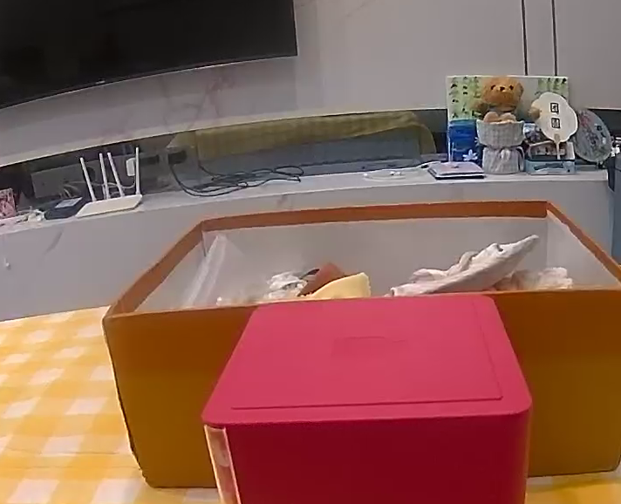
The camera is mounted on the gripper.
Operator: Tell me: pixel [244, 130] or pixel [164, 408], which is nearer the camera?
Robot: pixel [164, 408]
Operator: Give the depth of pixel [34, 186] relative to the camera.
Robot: 2.02 m
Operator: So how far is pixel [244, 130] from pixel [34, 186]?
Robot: 0.71 m
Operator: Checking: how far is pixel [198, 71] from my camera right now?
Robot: 1.91 m
